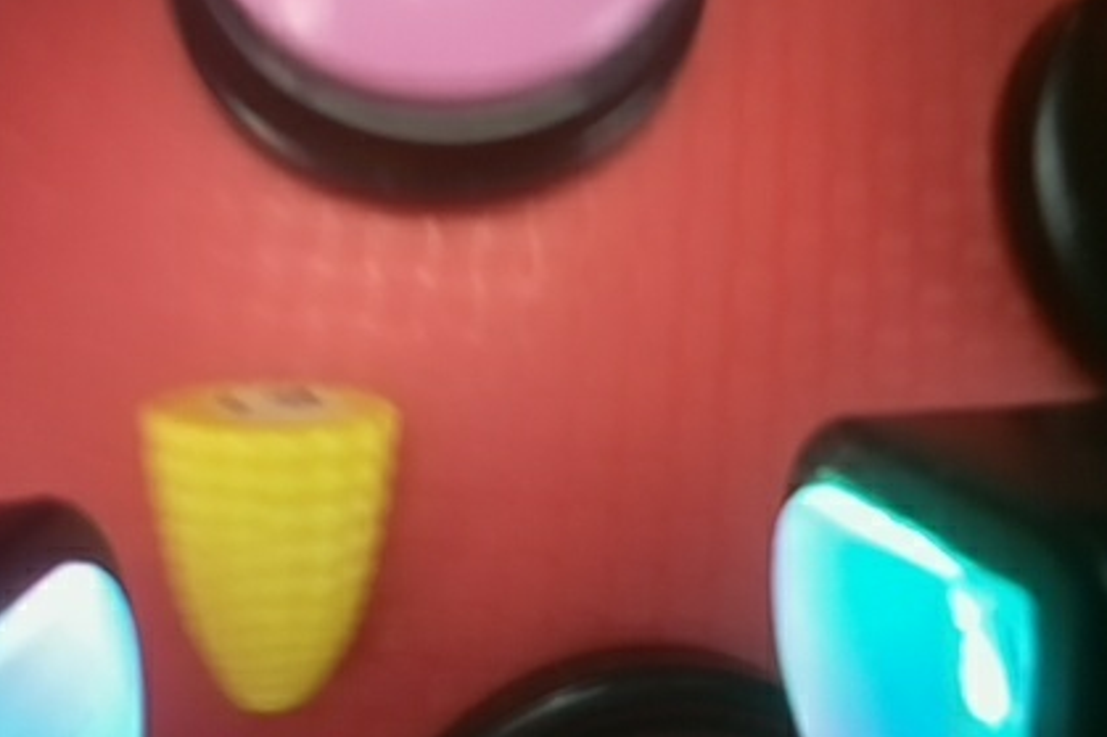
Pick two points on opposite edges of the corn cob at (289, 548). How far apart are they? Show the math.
Real span ≈ 2.9 cm
Endpoints: (162, 548), (381, 548)
Apparent span = 381 - 162 = 219 px
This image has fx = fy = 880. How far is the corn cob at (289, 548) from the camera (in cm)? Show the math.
Distance from the camera = focal length · real span / apparent span = 880 · 2.9 / 219 = 11.7 cm
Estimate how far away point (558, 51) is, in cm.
11.5
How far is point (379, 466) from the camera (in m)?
0.117
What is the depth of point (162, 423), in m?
0.116
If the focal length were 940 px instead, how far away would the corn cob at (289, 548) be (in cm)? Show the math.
Distance from the camera = focal length · real span / apparent span = 940 · 2.9 / 219 = 12.4 cm
